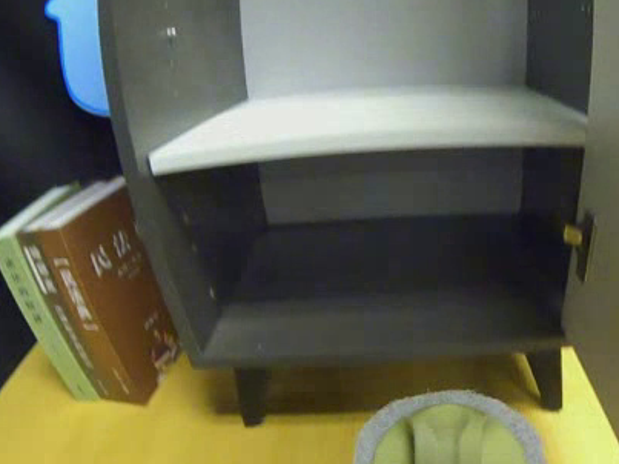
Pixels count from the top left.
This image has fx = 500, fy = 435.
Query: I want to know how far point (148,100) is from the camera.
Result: 36.6 cm
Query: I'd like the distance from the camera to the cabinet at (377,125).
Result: 36.0 cm
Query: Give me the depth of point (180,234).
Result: 41.5 cm
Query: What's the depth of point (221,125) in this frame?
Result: 44.2 cm
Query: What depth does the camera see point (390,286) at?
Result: 48.8 cm
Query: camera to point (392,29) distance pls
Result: 55.0 cm
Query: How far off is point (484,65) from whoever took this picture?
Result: 55.3 cm
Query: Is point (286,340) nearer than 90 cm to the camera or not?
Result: yes
